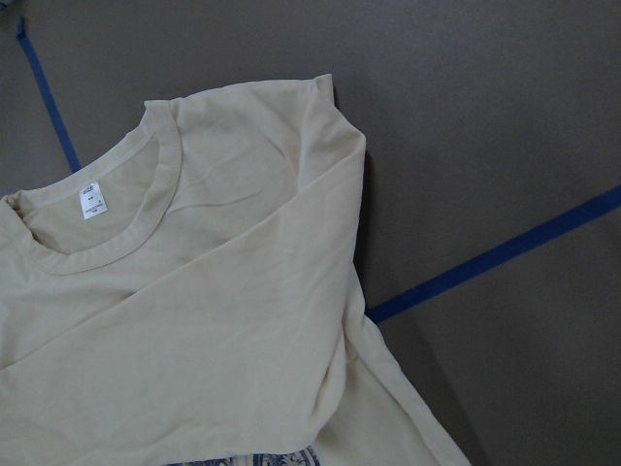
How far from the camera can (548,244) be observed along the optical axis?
24.5 cm

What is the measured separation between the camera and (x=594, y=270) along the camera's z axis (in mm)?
237

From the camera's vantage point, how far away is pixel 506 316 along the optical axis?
251 millimetres

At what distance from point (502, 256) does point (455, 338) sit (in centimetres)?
5.4

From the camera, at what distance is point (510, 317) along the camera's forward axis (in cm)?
25.0

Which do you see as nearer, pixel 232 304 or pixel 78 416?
pixel 232 304

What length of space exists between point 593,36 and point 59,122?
1.255ft

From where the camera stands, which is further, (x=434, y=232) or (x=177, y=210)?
(x=177, y=210)

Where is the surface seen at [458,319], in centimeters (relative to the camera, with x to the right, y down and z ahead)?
(8.5, 5.1, 25.9)

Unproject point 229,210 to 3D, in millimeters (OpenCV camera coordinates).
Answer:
(-57, -15, 310)

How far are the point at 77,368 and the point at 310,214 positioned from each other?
232 mm

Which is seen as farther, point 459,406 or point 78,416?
point 78,416

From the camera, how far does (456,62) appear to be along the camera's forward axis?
0.264m

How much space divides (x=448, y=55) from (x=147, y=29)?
22.5cm

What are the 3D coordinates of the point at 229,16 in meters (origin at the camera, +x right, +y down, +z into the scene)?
(-0.058, -0.153, 0.318)

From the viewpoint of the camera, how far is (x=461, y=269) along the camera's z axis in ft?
0.851

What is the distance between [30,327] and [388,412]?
304 millimetres

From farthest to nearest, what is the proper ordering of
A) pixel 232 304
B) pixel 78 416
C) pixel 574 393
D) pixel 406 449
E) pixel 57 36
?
pixel 57 36, pixel 78 416, pixel 232 304, pixel 406 449, pixel 574 393

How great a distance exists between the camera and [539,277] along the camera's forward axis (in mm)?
246

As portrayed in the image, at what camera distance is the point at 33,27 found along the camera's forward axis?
382 millimetres

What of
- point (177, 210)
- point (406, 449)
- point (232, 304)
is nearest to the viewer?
point (406, 449)

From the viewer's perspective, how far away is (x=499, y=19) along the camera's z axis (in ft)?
0.841

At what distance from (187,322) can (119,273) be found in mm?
73
